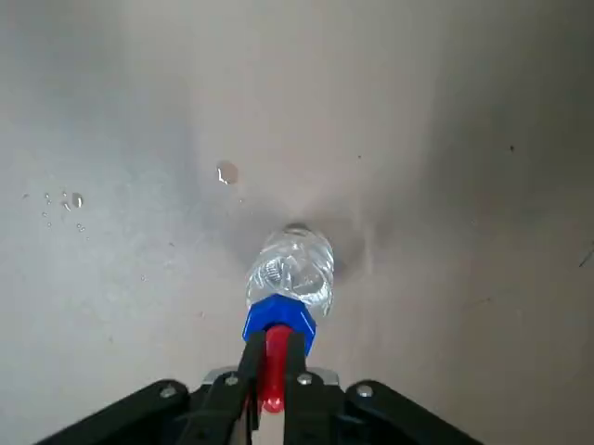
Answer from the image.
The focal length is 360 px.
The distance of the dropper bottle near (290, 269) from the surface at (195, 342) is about 0.147 metres.
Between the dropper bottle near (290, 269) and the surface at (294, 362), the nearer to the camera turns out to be the surface at (294, 362).
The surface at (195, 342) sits 0.307 metres from the camera.
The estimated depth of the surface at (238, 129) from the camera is 0.259 metres.
